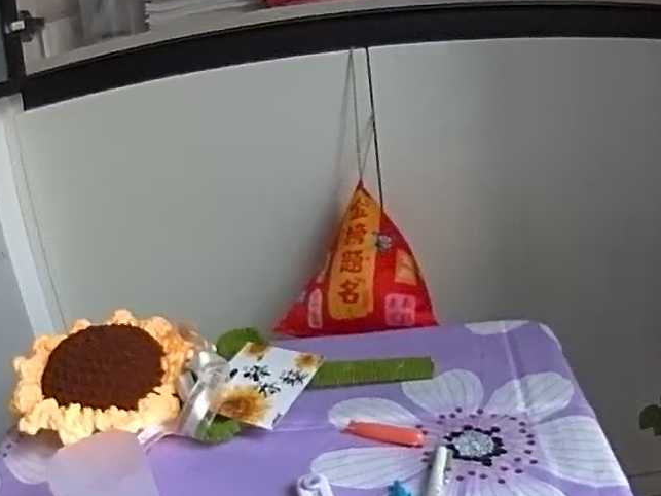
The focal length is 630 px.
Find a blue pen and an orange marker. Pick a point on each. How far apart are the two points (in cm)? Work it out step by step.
Blue pen: at (400, 492), depth ≈ 46.5 cm
Orange marker: at (405, 436), depth ≈ 52.7 cm
Difference across the image ≈ 3.2 cm
Depth difference = 52.7 − 46.5 = 6.2 cm
Total distance = √(difference across the image² + depth difference²) = √(3.2² + 6.2²) = 7.0 cm
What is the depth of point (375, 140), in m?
0.815
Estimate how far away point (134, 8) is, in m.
0.764
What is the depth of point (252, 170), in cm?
82.1
